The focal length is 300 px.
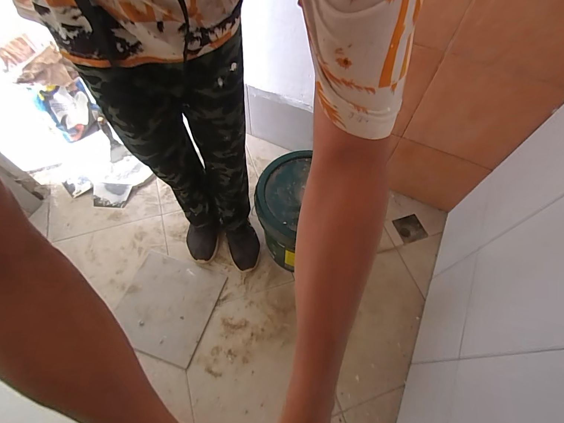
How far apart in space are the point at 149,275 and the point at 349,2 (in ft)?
3.545

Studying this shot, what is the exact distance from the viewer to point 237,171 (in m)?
0.887

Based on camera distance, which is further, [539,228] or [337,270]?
[539,228]

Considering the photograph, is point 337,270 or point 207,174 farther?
point 207,174

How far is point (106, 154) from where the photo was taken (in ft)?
5.551

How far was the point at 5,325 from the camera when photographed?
0.220 m

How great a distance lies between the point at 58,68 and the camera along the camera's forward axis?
1.267 metres

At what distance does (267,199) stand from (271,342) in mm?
481

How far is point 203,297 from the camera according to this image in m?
1.030

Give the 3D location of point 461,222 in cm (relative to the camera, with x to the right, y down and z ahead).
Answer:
(65.3, 3.9, 107.8)

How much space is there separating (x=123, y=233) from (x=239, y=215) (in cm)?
49.1

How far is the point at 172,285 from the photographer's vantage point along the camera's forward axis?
1.052 meters

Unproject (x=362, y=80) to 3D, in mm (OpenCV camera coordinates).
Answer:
(60, -97, 219)

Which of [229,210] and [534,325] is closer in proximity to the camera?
[534,325]

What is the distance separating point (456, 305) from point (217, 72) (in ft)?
2.777

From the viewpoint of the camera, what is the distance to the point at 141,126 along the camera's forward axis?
2.131ft

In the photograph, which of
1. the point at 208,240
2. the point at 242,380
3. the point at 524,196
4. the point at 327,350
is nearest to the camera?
the point at 327,350

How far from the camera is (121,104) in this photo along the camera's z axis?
0.598m

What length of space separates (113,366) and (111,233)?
1.016m

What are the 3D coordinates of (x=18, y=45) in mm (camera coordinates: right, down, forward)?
(-1102, -693, 1236)

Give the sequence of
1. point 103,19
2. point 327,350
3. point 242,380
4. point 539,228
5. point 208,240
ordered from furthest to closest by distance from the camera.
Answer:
point 208,240 → point 242,380 → point 539,228 → point 103,19 → point 327,350

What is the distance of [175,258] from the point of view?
111.6 centimetres

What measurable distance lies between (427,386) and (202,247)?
2.649ft
